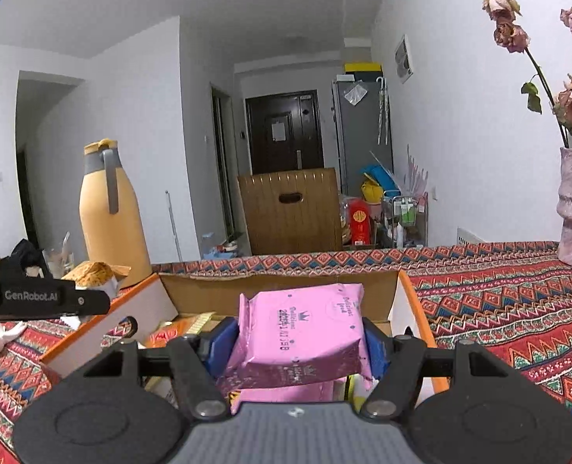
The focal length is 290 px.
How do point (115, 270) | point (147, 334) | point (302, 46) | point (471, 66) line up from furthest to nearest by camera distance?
point (302, 46) > point (471, 66) > point (147, 334) > point (115, 270)

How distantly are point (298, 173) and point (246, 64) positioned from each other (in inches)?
153.01

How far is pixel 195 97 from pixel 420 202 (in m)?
2.479

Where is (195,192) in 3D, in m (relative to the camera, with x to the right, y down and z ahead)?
(-0.912, -0.406, 2.827)

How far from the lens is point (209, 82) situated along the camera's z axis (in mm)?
3163

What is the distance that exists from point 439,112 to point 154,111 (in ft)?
8.262

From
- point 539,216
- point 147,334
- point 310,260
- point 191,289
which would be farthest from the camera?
point 539,216

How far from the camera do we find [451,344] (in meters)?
0.261

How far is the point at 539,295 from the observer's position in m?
0.301

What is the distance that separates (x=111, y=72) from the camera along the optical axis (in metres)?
2.456

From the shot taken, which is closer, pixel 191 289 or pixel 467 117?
pixel 191 289

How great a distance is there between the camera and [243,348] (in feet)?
0.365

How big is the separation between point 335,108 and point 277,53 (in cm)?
192.4

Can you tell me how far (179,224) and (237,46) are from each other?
2.667 meters

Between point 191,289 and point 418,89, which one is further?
point 418,89

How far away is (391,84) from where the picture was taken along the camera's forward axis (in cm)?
236.6

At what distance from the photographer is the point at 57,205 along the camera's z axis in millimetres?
2923

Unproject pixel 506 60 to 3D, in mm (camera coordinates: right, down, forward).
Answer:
(747, -621, 652)

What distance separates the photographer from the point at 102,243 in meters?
0.499

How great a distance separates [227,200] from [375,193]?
2008mm

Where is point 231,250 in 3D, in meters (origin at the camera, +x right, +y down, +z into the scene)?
(-0.566, 0.192, 3.007)

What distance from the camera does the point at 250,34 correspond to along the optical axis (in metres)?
3.114

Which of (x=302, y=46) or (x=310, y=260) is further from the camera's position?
(x=302, y=46)
